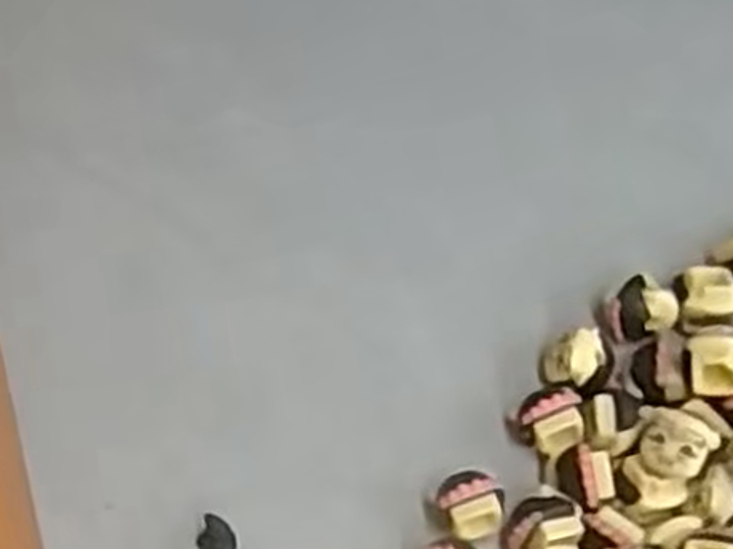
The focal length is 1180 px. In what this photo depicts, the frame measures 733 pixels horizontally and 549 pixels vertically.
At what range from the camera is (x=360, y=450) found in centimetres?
28.5

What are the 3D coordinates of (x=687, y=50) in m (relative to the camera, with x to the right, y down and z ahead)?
(0.091, -0.064, 0.352)

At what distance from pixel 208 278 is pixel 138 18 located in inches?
3.27

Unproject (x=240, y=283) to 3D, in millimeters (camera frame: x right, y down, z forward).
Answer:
(-33, 2, 301)

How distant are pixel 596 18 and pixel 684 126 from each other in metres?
0.043

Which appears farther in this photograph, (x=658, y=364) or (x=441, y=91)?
(x=441, y=91)

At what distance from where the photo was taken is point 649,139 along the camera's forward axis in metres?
0.336

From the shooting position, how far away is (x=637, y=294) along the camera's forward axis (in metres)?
0.293

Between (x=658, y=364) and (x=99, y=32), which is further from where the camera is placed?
(x=99, y=32)

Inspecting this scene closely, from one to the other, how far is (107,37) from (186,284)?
0.080 m

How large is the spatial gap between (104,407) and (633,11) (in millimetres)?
193

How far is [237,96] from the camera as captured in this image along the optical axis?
1.071ft

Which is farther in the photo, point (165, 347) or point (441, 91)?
point (441, 91)

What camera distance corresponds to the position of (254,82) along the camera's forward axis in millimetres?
329

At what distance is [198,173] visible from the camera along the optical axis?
313mm

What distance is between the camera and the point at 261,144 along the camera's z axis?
31.9 cm

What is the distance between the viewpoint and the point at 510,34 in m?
0.351

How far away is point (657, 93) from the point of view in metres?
0.344

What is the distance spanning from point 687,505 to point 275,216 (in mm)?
124

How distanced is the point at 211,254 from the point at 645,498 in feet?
0.401

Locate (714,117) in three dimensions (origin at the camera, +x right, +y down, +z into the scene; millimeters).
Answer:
(96, -43, 341)
